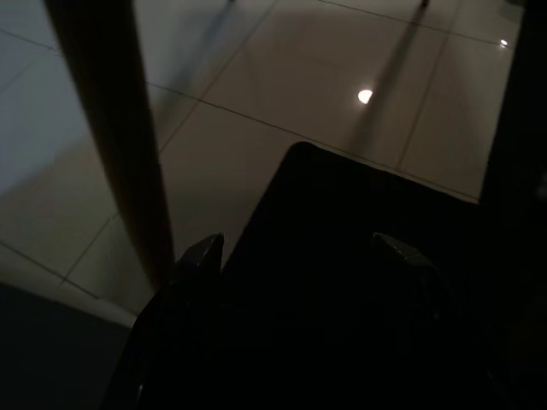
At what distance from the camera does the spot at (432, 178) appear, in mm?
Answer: 829 millimetres.
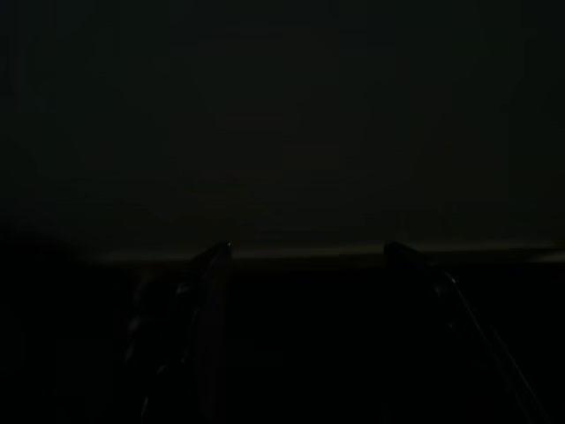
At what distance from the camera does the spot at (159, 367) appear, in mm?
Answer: 64 millimetres.
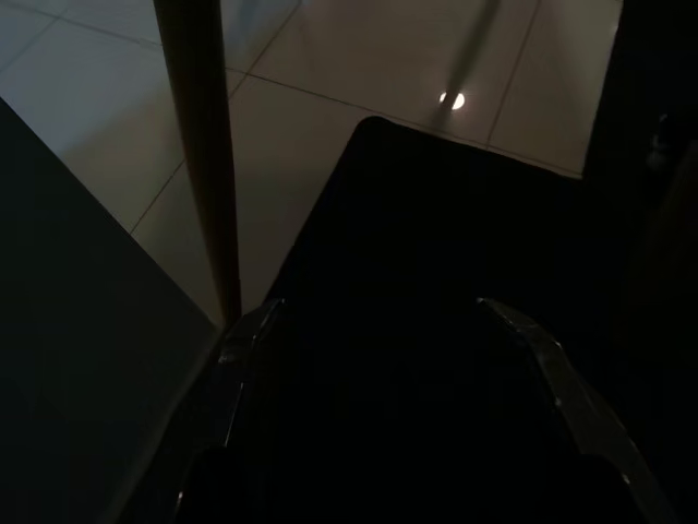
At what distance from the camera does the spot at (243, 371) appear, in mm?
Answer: 79 millimetres.
